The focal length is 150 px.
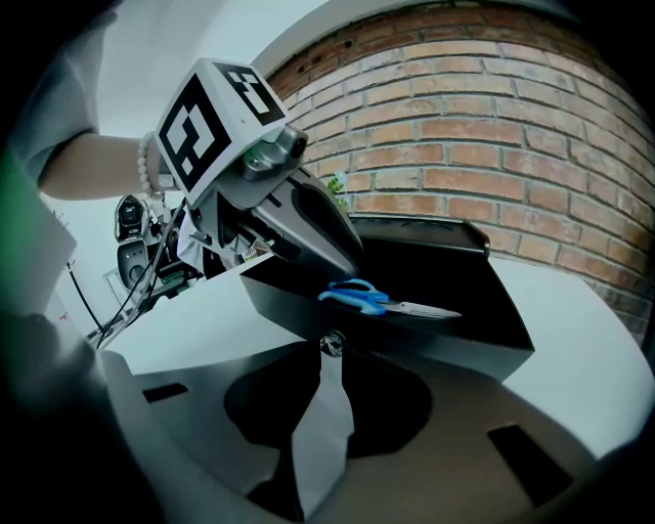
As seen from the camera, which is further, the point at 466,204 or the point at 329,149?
the point at 329,149

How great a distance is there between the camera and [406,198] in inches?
14.00

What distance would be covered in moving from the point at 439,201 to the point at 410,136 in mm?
173

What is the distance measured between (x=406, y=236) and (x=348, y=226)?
0.080 m

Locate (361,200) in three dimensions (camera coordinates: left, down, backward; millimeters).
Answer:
(-89, -184, -432)

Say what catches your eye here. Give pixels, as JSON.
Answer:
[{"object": "small metal fitting", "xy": [330, 343]}]

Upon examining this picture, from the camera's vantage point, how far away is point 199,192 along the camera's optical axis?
0.243ft

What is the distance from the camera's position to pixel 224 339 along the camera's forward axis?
15.5 cm

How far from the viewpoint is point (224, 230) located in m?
0.105

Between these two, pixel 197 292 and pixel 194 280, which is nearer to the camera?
pixel 197 292

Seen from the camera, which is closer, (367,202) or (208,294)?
(208,294)

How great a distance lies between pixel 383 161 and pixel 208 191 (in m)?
0.413

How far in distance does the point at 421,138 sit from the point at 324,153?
290 mm

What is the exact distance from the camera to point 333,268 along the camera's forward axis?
0.126 meters

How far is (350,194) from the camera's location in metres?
0.447

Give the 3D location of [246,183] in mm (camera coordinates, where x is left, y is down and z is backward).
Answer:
(55, -51, -86)

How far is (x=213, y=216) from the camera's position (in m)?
0.090

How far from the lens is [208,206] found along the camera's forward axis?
0.085 m
